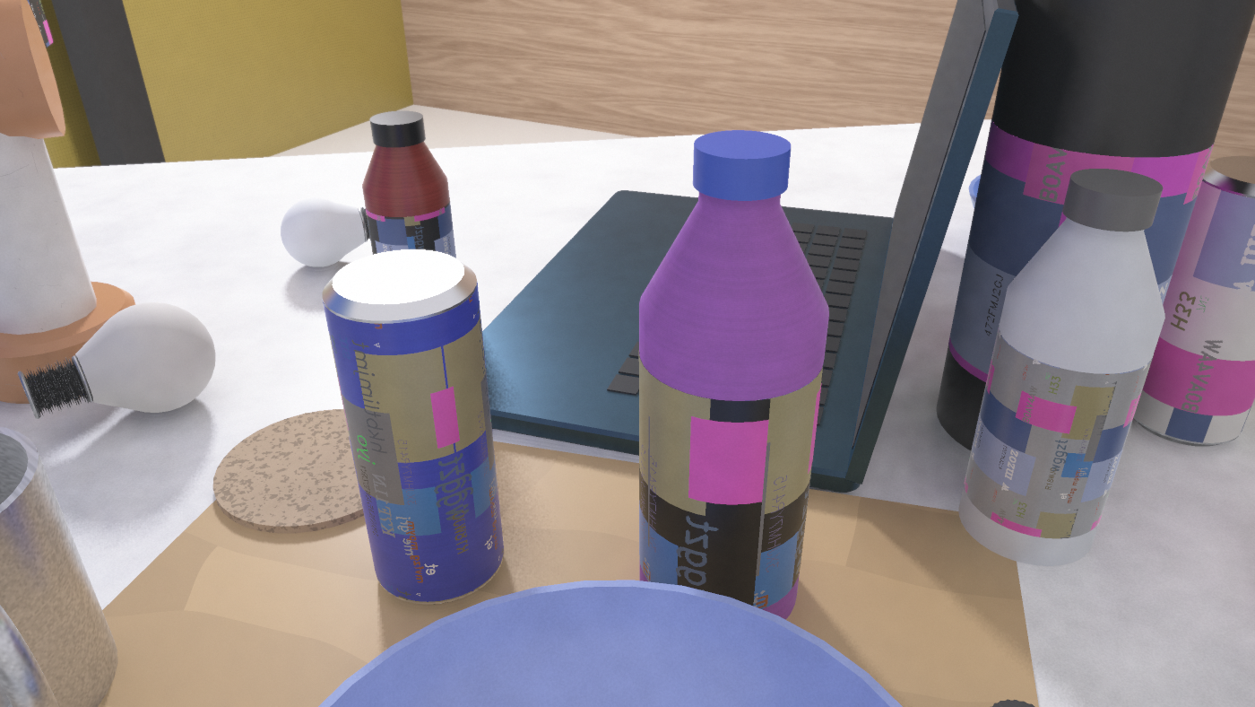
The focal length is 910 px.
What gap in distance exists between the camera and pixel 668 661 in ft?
0.989

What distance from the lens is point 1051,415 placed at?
34.7 cm

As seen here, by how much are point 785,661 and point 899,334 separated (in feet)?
0.493

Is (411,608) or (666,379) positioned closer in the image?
(666,379)

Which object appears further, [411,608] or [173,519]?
[173,519]

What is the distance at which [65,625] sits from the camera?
30.4 cm

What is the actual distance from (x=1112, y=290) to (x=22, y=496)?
1.212 feet

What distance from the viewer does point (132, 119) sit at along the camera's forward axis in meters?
2.508

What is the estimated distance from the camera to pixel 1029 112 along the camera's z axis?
37.4 centimetres

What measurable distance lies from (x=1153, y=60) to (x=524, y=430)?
0.314 metres

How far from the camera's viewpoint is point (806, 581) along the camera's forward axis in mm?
373

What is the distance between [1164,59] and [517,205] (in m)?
0.506

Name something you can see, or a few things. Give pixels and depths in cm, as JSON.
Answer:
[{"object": "bulb", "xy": [132, 363], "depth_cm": 45.2}]

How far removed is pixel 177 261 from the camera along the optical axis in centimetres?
66.0

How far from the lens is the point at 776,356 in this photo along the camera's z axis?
28.5 cm

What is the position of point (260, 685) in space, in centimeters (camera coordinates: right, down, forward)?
(-13.3, 12.0, 33.0)

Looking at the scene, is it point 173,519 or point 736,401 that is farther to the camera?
point 173,519

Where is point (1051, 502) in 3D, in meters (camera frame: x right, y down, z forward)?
(0.170, 0.060, 0.364)
